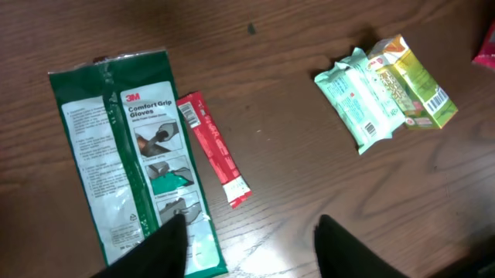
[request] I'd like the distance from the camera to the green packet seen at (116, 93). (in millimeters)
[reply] Approximately 302 millimeters.
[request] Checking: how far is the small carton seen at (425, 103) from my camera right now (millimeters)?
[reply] Close to 321 millimeters.
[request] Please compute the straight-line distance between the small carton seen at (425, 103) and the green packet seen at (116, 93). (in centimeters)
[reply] Close to 38.8 centimeters.
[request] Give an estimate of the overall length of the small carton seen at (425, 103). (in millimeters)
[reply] Approximately 139 millimeters.
